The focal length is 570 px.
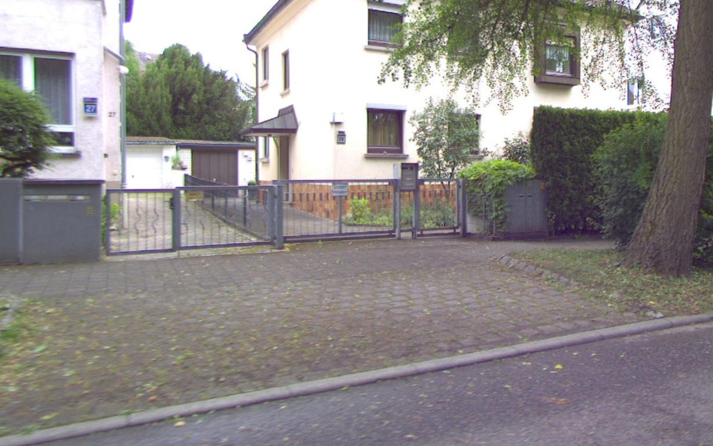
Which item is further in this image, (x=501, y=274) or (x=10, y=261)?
(x=10, y=261)

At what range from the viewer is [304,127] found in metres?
17.3

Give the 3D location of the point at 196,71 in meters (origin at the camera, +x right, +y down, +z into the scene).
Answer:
(-10.06, -9.32, 37.33)

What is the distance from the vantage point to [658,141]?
268 inches

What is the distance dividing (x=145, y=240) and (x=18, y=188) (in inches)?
124

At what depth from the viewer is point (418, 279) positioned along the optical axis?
7.41 m

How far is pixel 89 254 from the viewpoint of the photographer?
8706mm

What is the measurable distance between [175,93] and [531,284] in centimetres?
3427

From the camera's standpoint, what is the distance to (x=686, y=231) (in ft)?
22.1

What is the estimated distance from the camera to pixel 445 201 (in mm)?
14250

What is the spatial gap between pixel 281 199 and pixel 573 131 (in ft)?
21.1

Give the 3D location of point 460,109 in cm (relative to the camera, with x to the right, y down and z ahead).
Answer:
(274, -286, 1466)

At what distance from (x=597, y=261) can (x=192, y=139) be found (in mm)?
27303

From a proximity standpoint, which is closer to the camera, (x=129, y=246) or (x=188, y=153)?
(x=129, y=246)

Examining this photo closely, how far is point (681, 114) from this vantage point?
656 cm

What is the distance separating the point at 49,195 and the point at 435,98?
10283mm

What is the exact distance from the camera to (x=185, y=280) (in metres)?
7.33

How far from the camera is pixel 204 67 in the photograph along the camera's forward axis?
38.3 m

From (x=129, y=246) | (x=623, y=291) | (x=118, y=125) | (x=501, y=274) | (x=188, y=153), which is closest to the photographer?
(x=623, y=291)

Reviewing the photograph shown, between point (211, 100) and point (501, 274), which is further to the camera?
point (211, 100)

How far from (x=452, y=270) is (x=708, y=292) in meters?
3.15

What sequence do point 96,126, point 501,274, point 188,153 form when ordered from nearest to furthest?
point 501,274 < point 96,126 < point 188,153

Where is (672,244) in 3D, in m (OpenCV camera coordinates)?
(3.96, 0.27, 6.72)
